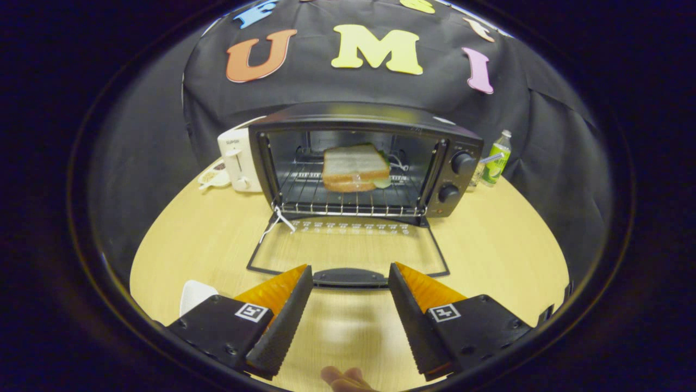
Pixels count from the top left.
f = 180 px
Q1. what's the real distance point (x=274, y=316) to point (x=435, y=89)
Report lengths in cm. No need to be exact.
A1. ~78 cm

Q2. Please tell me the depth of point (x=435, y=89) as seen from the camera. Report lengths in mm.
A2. ~485 mm

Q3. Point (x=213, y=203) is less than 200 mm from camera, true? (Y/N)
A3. N

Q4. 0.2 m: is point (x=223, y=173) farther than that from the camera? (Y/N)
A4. Y

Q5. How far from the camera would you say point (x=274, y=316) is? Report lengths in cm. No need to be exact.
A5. ~7 cm

